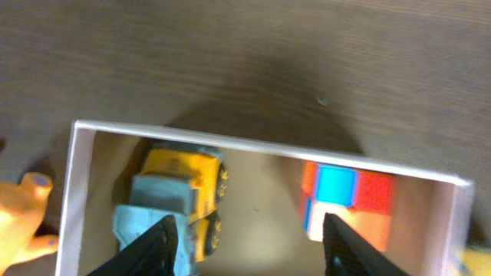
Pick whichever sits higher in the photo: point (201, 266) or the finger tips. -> The finger tips
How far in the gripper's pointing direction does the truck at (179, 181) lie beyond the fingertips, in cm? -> 5.7 centimeters
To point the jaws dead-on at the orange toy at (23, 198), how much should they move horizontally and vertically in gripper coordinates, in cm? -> 17.8 centimeters left, 5.7 centimeters down
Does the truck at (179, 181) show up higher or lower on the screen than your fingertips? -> Higher
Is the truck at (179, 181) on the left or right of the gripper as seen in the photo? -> Left
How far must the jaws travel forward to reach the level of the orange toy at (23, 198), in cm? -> 8.8 centimeters
